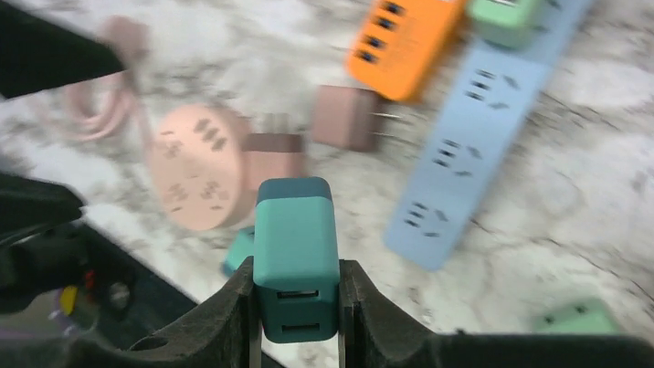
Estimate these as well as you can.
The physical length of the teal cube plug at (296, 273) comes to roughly 5.4 cm.
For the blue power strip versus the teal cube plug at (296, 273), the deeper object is the blue power strip.
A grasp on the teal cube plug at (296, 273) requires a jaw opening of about 2.5 cm.
